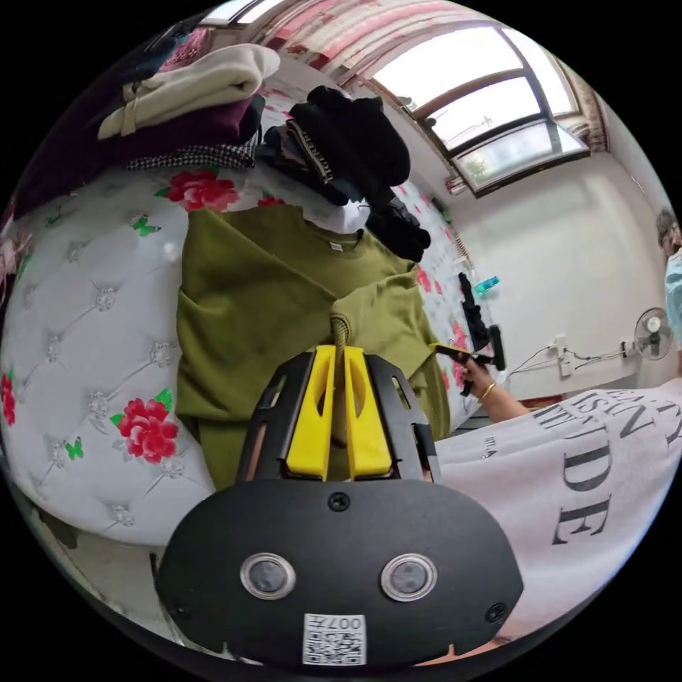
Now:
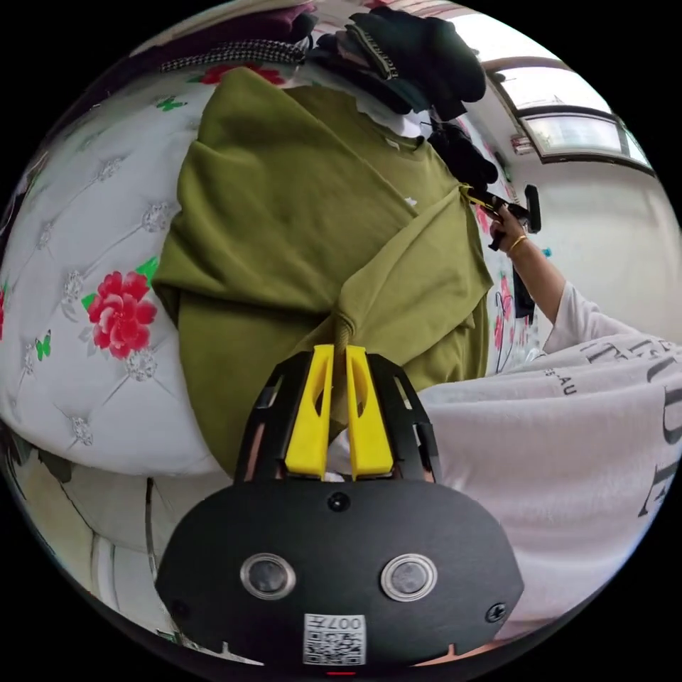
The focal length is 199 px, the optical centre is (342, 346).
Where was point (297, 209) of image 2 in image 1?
[267, 341]
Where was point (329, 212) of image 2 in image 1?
[291, 336]
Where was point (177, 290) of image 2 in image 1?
[195, 417]
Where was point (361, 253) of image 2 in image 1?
hidden
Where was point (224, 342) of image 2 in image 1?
[234, 449]
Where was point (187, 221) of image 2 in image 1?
[194, 370]
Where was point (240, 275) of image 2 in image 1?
[238, 404]
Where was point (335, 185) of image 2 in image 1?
[293, 311]
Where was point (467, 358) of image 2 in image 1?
[427, 412]
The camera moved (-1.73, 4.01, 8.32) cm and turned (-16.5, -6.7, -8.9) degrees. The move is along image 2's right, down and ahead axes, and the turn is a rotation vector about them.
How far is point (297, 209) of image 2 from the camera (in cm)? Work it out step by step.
Same point in image 1: (267, 341)
Lens distortion: too large to triangulate
Depth: about 16.3 cm
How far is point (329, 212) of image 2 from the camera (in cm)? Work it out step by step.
Same point in image 1: (291, 336)
Lens distortion: too large to triangulate
Depth: about 18.4 cm
